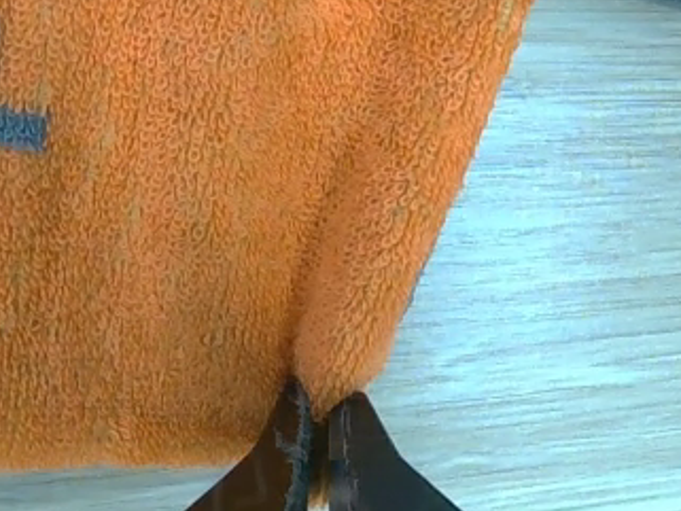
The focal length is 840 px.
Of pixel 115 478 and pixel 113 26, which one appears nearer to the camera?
pixel 113 26

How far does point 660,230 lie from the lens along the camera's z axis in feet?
0.529

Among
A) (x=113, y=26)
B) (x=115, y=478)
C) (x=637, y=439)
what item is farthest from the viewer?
(x=637, y=439)

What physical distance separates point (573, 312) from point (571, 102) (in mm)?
40

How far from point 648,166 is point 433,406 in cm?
6.1

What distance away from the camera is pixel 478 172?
150mm

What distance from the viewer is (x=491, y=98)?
0.458ft

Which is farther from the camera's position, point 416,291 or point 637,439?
point 637,439

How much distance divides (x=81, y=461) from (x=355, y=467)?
6.3 centimetres

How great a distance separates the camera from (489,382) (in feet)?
0.532

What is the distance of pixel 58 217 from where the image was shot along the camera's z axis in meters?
0.135

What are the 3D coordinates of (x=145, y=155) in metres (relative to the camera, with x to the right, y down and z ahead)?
(-0.031, -0.016, 0.136)

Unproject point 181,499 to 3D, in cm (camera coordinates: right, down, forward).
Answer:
(-3.0, 4.6, 15.5)

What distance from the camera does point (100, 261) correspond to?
13.9cm

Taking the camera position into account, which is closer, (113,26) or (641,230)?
(113,26)

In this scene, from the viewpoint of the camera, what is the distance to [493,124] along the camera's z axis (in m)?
0.148

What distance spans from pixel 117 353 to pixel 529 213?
3.07 inches

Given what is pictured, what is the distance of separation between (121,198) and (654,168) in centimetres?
9.7

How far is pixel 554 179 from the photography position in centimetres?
15.3

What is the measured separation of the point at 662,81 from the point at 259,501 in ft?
0.355

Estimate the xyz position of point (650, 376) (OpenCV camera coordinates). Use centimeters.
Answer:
(6.4, 2.5, 17.0)

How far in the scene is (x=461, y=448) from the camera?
0.541 ft

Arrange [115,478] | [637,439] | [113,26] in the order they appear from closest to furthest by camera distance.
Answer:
[113,26]
[115,478]
[637,439]
